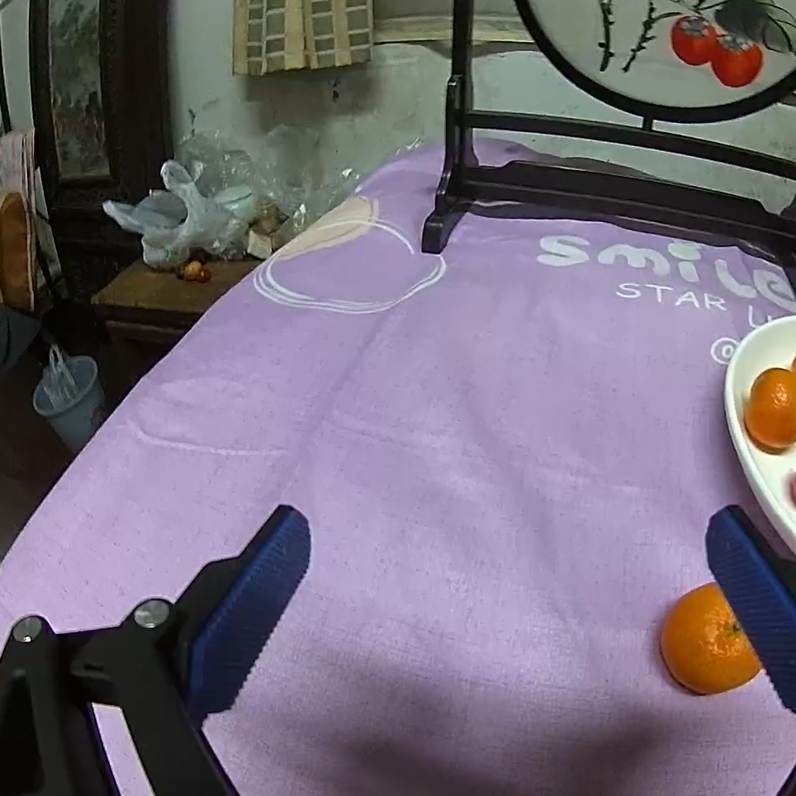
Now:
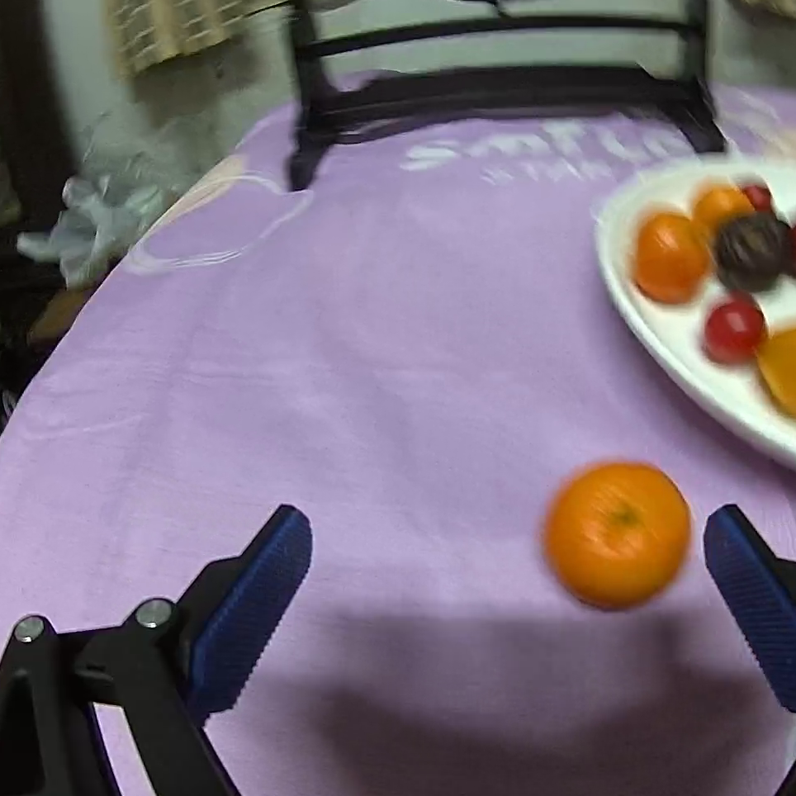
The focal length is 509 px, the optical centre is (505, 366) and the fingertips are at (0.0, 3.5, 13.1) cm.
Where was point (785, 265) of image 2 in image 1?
out of view
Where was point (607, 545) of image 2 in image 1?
[718, 646]
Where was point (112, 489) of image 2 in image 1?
[241, 518]
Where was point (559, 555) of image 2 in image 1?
[674, 648]
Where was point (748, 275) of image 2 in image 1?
out of view
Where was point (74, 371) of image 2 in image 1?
[199, 384]
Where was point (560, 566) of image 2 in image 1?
[672, 657]
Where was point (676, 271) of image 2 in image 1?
[784, 427]
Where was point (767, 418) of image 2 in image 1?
out of view
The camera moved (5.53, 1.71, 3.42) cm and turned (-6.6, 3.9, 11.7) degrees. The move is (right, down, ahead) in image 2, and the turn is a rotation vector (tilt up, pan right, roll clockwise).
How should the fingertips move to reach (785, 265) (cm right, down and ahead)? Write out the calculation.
Same point in image 1: out of view, so can't triangulate
Depth by eye ≈ 22.8 cm
Right of the camera ≈ 14.3 cm
Down from the camera ≈ -5.1 cm
Offset = (right, down, depth) - fingertips = (14.3, -5.1, 22.8) - (0.0, 3.5, 13.1) = (14.3, -8.6, 9.7) cm
If I closed now, would that point be between the fingertips? no
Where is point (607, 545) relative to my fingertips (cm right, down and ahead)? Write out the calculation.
Same point in image 1: (718, 646)
Lens distortion: too large to triangulate
Depth by eye ≈ 13.0 cm
Right of the camera ≈ 2.8 cm
Down from the camera ≈ 4.9 cm
Offset = (right, down, depth) - fingertips = (2.8, 4.9, 13.0) - (0.0, 3.5, 13.1) = (2.8, 1.4, -0.1) cm
If I closed now, would that point be between the fingertips? maybe
